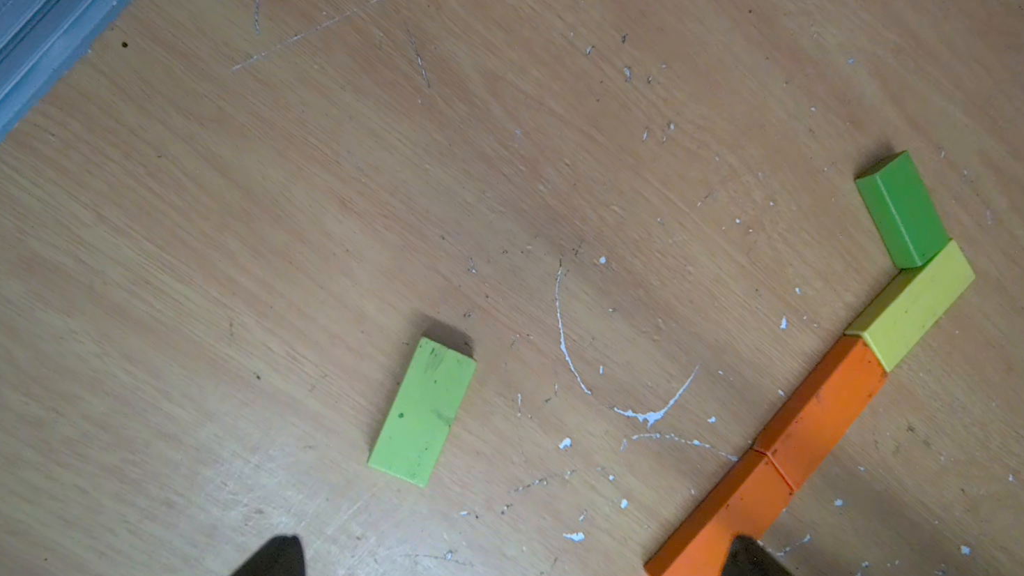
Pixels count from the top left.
From the image, the width of the yellow block at pixel [924, 288] is estimated at 3.4 centimeters.
The physical width of the small green block at pixel [431, 392] comes out to 3.0 centimeters.
The orange plank at pixel [747, 501] sits 25.8 centimeters from the camera.
The distance from the small green block at pixel [431, 392] to the yellow block at pixel [924, 288] is 30.6 centimeters.
The image puts the small green block at pixel [431, 392] at a depth of 22.4 centimeters.
